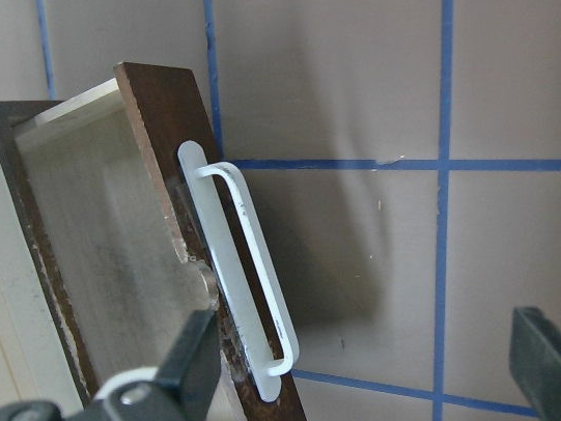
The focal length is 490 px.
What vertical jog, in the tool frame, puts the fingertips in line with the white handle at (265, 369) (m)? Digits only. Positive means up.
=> -0.126
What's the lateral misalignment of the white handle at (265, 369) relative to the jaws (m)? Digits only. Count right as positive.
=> -0.062
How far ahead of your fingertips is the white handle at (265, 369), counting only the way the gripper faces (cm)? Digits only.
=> 17.9
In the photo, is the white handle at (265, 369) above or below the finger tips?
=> below
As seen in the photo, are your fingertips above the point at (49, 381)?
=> yes
